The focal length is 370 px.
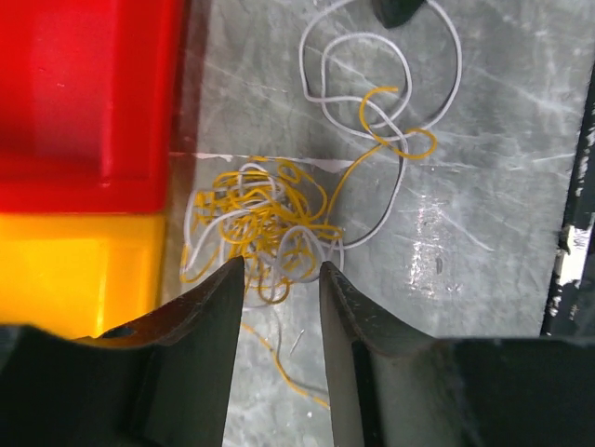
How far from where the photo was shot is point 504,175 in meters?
0.177

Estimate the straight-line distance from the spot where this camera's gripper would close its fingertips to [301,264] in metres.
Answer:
0.049

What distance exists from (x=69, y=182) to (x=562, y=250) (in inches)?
9.10

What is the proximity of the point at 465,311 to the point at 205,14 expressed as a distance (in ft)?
0.671

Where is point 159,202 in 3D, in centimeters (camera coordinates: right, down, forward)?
(-6.6, -1.1, 17.6)

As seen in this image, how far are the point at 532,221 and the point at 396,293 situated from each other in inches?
2.99

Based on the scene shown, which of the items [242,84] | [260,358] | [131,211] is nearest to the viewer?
[131,211]

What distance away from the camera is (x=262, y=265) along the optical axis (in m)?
0.199

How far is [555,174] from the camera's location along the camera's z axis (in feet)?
0.568

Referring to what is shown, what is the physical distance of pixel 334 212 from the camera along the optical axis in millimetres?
192

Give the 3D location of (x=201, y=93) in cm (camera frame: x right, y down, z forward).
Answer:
(-5.0, -7.0, 19.1)

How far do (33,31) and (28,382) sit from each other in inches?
9.21

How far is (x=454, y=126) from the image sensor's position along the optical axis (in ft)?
0.577

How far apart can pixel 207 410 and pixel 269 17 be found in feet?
0.571

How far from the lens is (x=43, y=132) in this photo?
0.681ft

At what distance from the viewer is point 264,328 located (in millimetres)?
211

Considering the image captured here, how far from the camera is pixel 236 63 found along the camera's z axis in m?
0.186

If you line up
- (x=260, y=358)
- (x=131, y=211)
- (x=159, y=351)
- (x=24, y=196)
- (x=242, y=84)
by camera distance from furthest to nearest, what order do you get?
(x=260, y=358) > (x=242, y=84) > (x=131, y=211) > (x=24, y=196) > (x=159, y=351)

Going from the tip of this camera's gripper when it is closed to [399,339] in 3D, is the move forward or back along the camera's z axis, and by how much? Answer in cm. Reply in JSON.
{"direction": "back", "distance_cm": 7.6}

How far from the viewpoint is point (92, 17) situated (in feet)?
0.626

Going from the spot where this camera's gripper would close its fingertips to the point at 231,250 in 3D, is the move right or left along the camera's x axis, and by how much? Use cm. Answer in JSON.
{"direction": "left", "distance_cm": 3.1}

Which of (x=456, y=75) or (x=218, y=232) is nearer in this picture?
(x=456, y=75)

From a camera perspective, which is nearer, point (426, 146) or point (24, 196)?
point (24, 196)

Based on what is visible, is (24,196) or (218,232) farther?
(218,232)

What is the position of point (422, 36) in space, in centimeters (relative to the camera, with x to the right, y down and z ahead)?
(6.0, -8.9, 17.1)

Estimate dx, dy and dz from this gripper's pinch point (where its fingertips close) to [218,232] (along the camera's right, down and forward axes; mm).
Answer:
(-37, -14, 54)

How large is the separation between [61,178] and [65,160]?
2.49 inches
